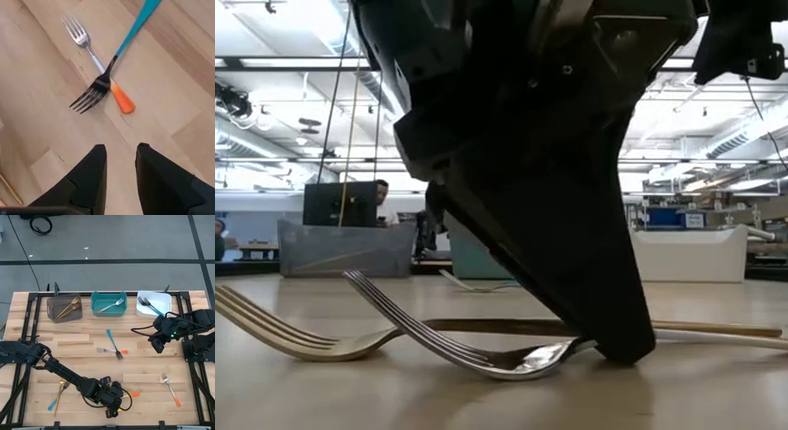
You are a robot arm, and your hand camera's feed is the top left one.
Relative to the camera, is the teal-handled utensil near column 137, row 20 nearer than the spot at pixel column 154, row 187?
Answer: nope
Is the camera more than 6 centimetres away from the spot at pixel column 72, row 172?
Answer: yep
